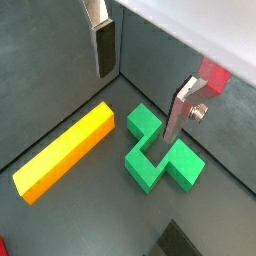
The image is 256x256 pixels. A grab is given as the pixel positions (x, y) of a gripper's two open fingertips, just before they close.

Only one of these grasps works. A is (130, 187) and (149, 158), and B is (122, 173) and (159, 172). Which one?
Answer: A

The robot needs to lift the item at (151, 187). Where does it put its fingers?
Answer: [[123, 181], [154, 160]]

